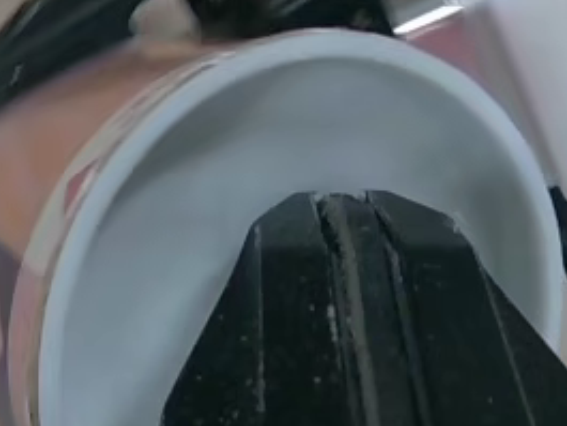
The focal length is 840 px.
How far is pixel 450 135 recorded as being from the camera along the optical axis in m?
0.111

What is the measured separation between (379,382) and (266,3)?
0.271 feet

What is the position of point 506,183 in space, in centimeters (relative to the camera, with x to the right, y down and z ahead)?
(2.9, -0.4, 10.9)

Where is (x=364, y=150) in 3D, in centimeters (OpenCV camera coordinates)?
(1.1, -0.8, 11.1)

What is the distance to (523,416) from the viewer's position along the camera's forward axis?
0.063 meters

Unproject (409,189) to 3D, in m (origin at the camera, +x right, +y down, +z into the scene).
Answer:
(0.017, -0.003, 0.113)

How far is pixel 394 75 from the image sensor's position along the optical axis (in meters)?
0.105

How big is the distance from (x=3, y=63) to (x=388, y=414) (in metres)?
0.095

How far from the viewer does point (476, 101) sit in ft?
0.359

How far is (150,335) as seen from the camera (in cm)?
10.0

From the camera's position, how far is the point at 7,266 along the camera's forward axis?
97 millimetres

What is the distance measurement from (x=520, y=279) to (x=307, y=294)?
0.157ft

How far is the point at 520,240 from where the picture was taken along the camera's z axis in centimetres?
11.0

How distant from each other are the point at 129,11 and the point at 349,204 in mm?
62

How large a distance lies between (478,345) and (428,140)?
4.8 cm

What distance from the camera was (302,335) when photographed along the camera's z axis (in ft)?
0.222

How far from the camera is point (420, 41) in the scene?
0.120 m

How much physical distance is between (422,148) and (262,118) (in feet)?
0.075
